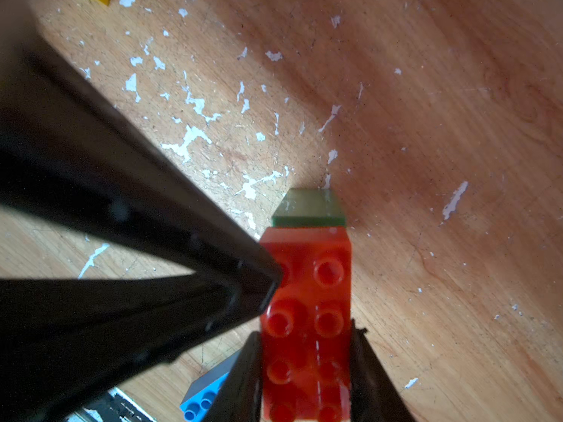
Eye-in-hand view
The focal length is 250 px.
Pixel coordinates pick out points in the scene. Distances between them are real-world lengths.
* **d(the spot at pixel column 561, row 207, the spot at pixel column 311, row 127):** 179 mm
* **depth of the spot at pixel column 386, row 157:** 166 mm
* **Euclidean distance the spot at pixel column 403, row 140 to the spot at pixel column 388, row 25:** 68 mm
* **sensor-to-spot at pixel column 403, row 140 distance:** 163 mm
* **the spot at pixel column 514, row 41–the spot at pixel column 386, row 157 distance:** 102 mm
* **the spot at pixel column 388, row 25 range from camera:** 151 mm
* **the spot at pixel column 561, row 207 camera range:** 155 mm
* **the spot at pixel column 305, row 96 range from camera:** 167 mm
